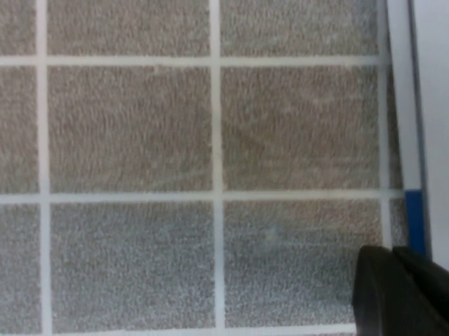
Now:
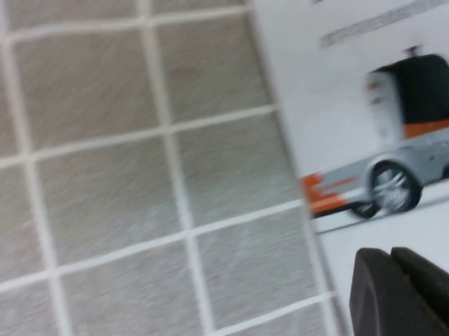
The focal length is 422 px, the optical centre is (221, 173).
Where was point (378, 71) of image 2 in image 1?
out of view
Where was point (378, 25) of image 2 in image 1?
out of view
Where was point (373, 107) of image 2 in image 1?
out of view
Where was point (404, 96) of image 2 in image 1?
out of view
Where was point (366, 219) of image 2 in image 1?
out of view
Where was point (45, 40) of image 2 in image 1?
out of view
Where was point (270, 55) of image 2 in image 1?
out of view
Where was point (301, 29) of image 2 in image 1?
out of view
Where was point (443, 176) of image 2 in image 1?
out of view
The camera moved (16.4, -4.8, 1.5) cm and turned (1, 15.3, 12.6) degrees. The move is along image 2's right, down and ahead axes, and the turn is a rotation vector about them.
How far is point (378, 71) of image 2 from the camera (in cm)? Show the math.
In image 1: out of view, so can't triangulate
Depth: about 20.2 cm
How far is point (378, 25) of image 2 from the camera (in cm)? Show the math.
In image 1: out of view, so can't triangulate
Depth: about 20.4 cm
